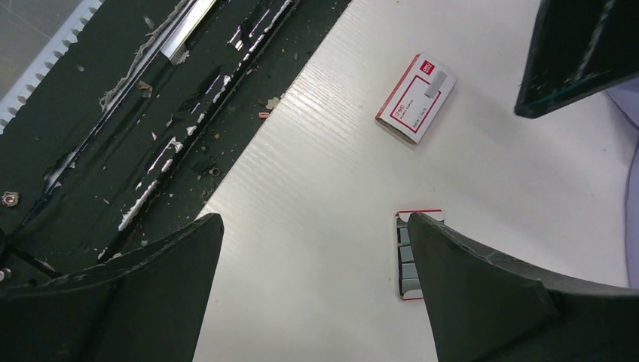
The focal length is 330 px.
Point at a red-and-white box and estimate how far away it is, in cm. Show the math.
Pixel: (409, 109)
Edge pixels: (395, 132), (440, 63)
Apparent size = sqrt((440 - 395)^2 + (132 - 63)^2) = 82 px
Actual size ≈ 7.1 cm
Distance from the camera = focal length * actual size / apparent size = 330 * 7.1 / 82 = 28.6 cm
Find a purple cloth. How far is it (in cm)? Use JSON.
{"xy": [622, 93], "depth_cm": 29.0}
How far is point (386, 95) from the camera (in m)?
0.28
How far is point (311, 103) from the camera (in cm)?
27.3
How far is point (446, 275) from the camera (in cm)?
10.7
